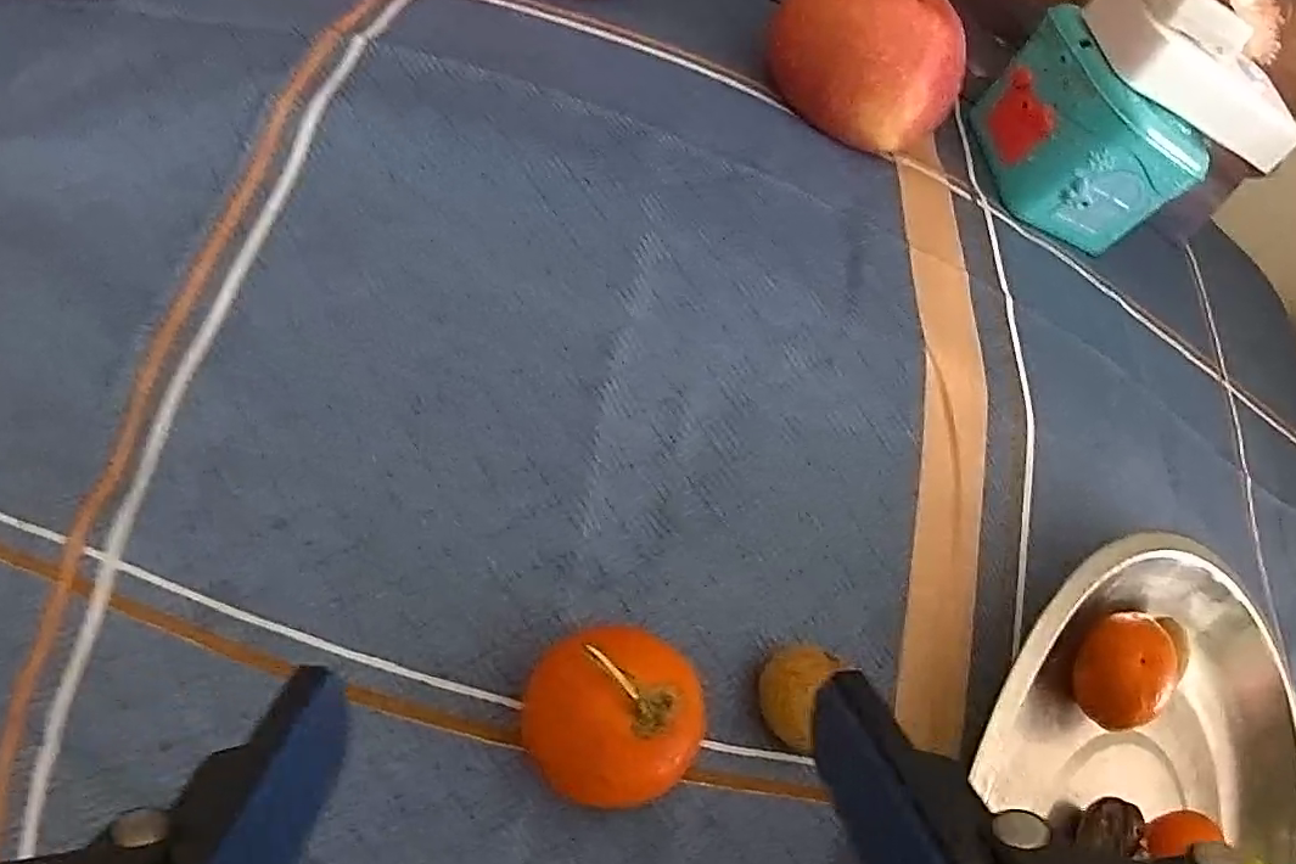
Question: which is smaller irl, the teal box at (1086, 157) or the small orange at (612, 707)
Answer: the small orange

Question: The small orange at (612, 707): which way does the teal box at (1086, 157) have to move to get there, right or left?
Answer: left

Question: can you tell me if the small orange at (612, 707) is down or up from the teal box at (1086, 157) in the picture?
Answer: down

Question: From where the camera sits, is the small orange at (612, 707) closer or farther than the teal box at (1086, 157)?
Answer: closer

